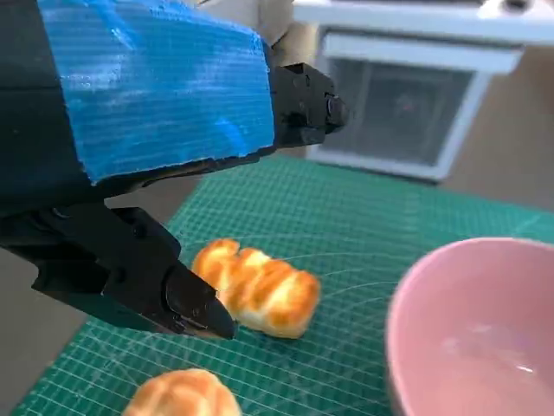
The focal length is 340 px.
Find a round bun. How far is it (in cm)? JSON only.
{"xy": [183, 396], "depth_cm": 20.9}
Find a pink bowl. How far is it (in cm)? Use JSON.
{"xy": [475, 325], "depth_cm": 27.1}
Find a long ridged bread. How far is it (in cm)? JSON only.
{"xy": [258, 289], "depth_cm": 27.0}
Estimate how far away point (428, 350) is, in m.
0.253
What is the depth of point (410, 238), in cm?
37.4
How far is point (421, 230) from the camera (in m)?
0.384
